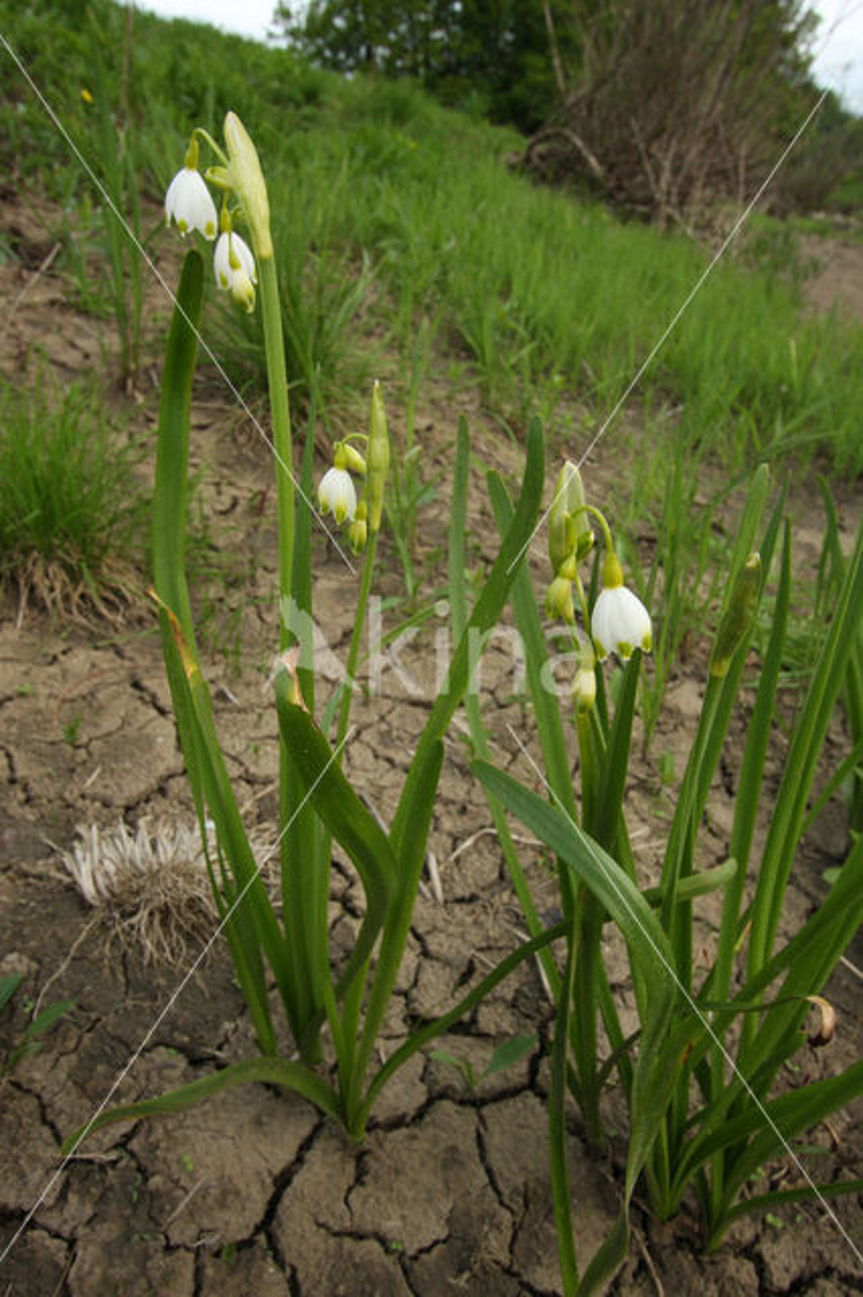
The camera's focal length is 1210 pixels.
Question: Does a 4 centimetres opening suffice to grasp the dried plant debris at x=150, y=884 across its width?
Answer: no

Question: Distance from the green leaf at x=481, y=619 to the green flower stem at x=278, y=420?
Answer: approx. 10 centimetres

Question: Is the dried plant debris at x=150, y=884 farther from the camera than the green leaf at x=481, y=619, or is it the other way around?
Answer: the dried plant debris

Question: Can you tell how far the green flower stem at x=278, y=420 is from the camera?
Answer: approx. 42 centimetres

